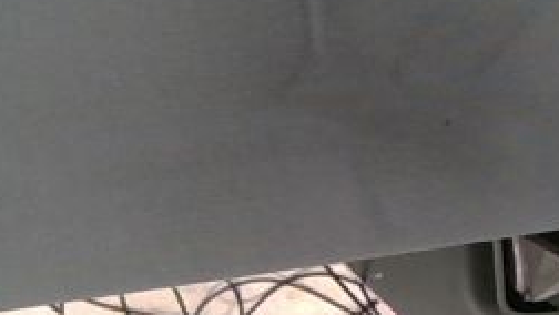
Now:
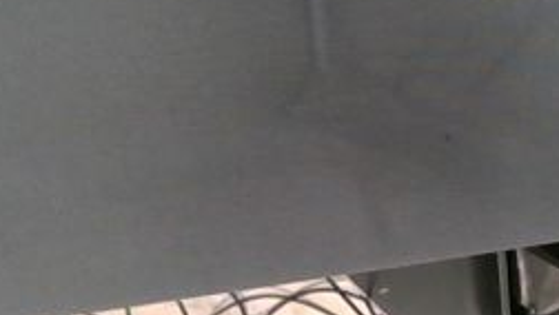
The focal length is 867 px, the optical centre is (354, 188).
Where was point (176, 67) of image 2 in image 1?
[167, 49]
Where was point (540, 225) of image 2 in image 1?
[539, 212]
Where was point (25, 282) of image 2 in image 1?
[12, 269]
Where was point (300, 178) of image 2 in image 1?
[295, 164]
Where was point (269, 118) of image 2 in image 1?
[263, 102]
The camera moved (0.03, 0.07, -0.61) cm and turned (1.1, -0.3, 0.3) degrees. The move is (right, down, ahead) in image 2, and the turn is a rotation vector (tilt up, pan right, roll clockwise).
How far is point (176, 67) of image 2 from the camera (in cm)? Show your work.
Match in image 1: (167, 49)
Lens distortion: small
With the camera's turn undone = (167, 49) rotated by (-1.1, 0.3, -0.3) degrees = (172, 67)
Parallax in x = 172 − 176 = -4 px, too small to triangulate
Depth ≈ 22.1 cm
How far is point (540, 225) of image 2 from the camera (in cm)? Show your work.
Match in image 1: (539, 212)
Lens distortion: small
With the camera's turn undone = (539, 212) rotated by (-1.1, 0.3, -0.3) degrees = (544, 228)
Parallax in x = 544 − 540 = 4 px, too small to triangulate
Depth ≈ 25.4 cm
